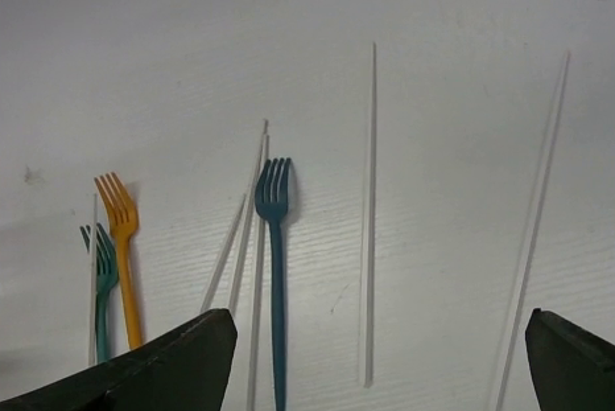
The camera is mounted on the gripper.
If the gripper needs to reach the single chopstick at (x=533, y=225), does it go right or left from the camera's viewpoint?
right

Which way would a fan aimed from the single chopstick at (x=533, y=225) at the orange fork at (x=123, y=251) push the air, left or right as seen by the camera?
left

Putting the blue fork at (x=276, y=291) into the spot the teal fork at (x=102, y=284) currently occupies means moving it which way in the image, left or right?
left

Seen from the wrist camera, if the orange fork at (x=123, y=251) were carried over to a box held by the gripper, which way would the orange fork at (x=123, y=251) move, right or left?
right

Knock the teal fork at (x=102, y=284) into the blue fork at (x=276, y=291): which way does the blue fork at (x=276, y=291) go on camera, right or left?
right

